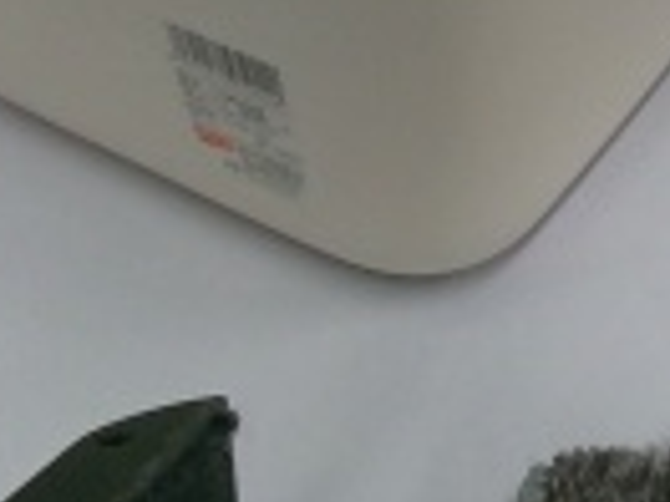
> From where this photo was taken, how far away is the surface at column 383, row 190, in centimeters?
roughly 22.2 centimeters
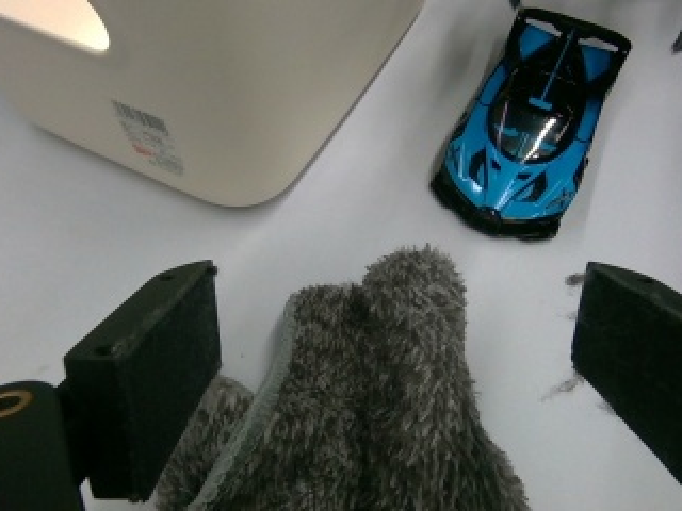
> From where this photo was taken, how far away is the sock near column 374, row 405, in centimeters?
roughly 15.5 centimeters
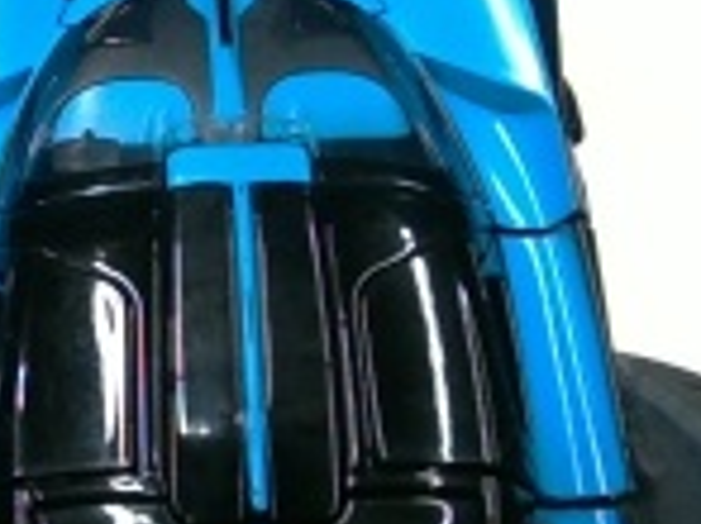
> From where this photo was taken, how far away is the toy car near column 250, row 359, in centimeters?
roughly 7.6 centimeters
